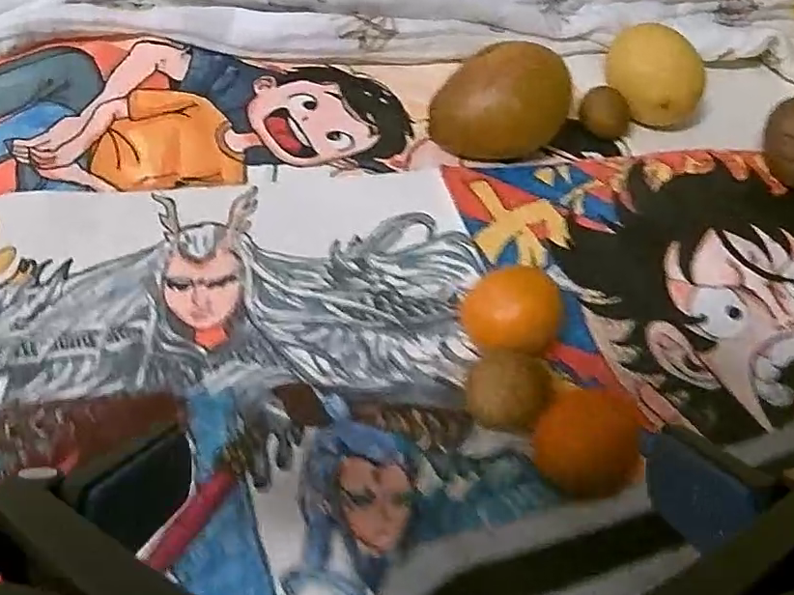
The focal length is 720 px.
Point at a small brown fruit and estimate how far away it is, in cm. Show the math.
Location: (507, 389)
Edges: (465, 384), (549, 398)
Apparent size = sqrt((549 - 465)^2 + (398 - 384)^2) = 85 px
Actual size: about 2.7 cm
Distance from the camera = focal length * actual size / apparent size = 720 * 2.7 / 85 = 22.9 cm
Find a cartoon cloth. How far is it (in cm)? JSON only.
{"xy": [240, 264], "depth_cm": 27.0}
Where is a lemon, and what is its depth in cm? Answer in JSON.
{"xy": [655, 72], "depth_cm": 35.9}
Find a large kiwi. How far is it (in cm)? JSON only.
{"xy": [500, 99], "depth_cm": 31.5}
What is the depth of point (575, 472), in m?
0.207
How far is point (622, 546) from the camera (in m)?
0.199
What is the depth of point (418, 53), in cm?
38.0
